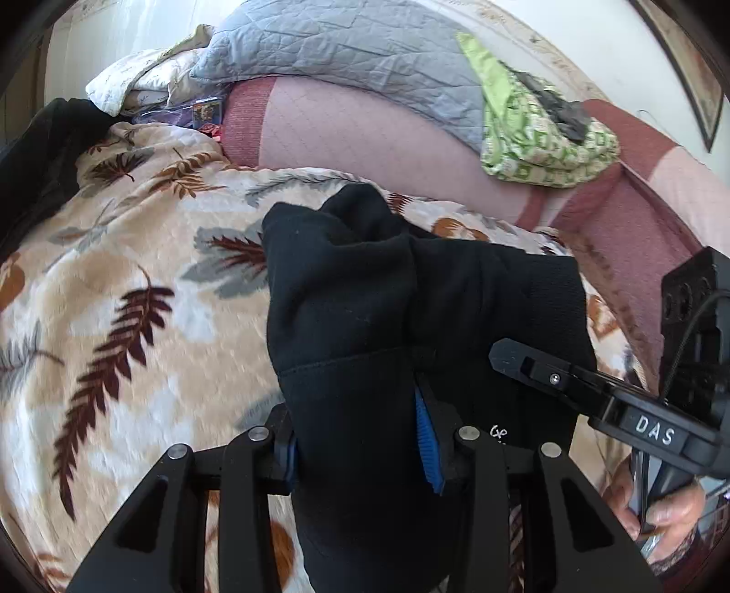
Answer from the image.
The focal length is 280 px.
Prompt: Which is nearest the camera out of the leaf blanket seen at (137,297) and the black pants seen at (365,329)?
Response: black pants

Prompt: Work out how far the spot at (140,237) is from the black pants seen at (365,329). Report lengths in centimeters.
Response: 30.7

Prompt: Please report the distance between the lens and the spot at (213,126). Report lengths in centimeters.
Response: 41.4

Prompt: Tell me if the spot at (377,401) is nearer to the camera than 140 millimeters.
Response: yes

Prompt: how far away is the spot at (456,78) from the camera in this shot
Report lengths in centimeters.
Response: 37.7

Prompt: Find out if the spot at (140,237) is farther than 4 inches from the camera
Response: yes

